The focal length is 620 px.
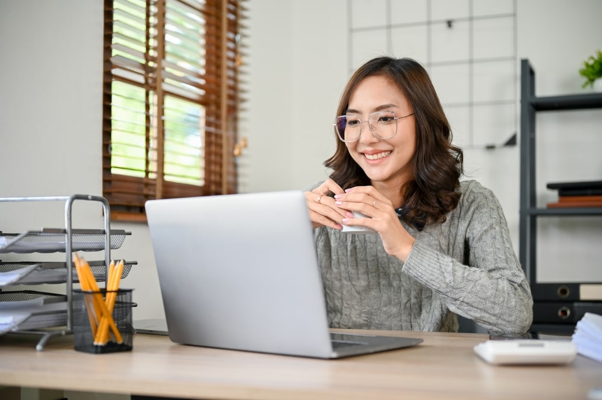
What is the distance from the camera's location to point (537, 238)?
8.71ft

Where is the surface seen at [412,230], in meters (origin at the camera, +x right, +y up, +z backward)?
(0.28, -0.08, -1.55)

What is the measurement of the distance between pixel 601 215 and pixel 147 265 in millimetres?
1707

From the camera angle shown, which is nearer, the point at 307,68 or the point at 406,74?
the point at 406,74

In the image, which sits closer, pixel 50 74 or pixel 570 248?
pixel 50 74

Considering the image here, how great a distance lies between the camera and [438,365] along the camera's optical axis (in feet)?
2.72

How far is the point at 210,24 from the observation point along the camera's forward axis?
2.47 meters

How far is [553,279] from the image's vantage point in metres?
2.62

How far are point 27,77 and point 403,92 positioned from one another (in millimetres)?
878

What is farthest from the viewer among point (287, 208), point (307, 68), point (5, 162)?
point (307, 68)

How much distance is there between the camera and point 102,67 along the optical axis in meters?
1.68

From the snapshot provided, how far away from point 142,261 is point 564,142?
6.05 feet

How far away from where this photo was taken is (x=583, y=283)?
7.55 ft

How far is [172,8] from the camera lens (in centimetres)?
220

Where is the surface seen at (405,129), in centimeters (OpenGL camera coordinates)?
(25, 17, -152)

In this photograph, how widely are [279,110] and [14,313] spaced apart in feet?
6.76

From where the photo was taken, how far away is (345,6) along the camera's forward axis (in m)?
3.00

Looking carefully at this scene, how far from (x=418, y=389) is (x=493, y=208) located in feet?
2.89

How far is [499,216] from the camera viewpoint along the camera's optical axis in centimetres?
145

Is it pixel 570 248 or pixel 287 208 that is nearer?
pixel 287 208

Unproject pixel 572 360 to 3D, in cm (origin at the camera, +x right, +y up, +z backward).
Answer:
(36, -22, -84)

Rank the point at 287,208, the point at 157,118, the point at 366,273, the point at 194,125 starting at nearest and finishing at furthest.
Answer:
1. the point at 287,208
2. the point at 366,273
3. the point at 157,118
4. the point at 194,125

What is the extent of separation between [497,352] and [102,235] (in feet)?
2.50
